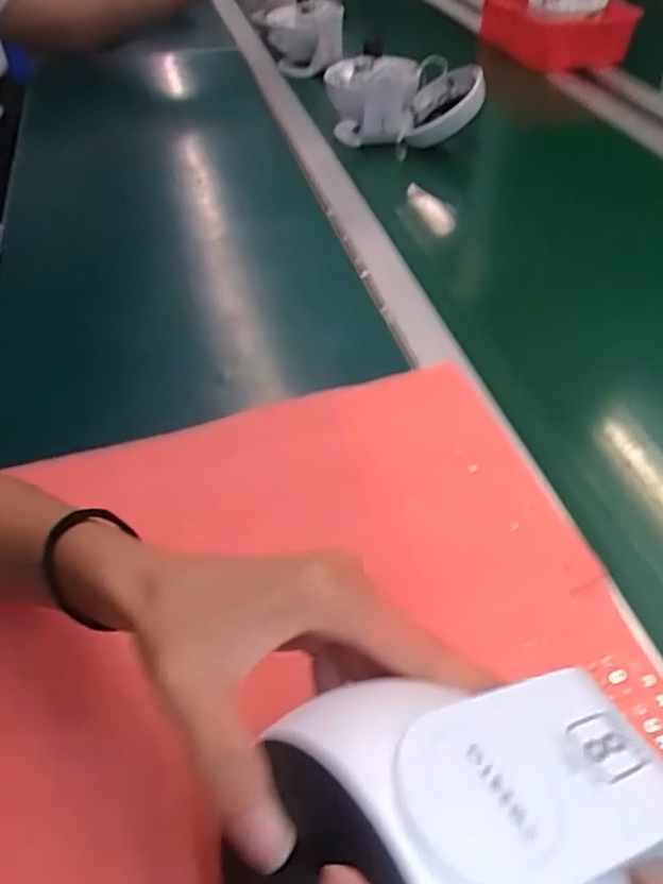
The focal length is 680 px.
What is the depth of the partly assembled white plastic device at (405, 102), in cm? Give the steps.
Opposite edges: (328, 97), (485, 97)
Actual size ~ 20.7 cm
Size in the image = 485 - 328 = 157 px
Distance = focal length * actual size / size in the image = 680 * 20.7 / 157 = 89.7 cm
